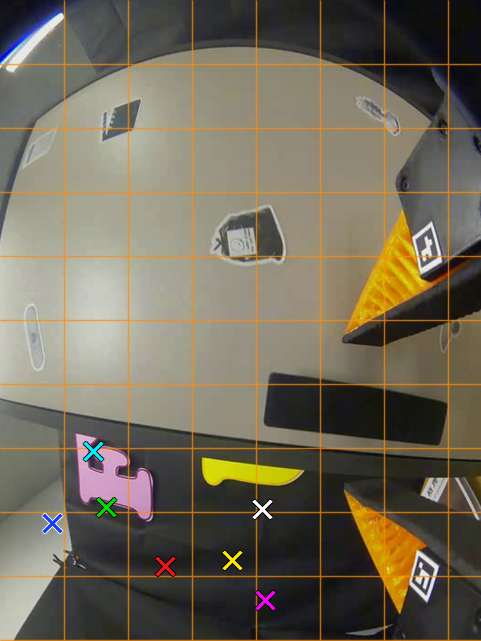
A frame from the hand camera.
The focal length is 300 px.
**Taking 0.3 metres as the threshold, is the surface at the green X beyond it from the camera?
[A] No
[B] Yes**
[B]

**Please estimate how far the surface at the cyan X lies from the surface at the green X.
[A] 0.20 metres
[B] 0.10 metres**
[A]

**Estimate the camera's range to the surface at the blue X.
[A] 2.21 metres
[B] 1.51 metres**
[B]

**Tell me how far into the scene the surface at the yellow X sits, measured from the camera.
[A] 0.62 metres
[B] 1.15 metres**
[A]

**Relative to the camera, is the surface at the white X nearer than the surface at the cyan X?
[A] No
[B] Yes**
[B]

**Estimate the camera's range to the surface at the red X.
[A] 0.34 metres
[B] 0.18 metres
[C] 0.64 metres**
[C]

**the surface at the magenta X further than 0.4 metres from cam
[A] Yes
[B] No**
[A]

